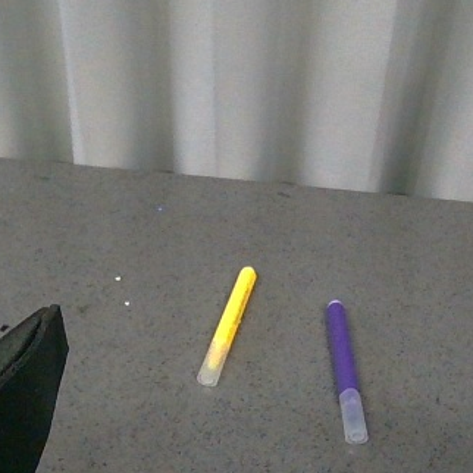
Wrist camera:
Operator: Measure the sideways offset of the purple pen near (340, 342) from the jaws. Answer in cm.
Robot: It's 6.8 centimetres to the right.
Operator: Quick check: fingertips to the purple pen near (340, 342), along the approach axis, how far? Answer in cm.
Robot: Around 27.0 centimetres to go.
